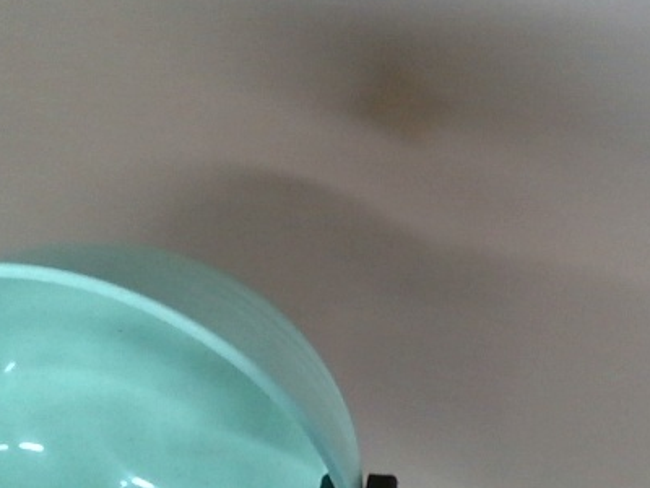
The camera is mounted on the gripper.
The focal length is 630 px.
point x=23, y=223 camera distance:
31.3 centimeters
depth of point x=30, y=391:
18.7 centimeters
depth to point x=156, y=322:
18.3 centimeters
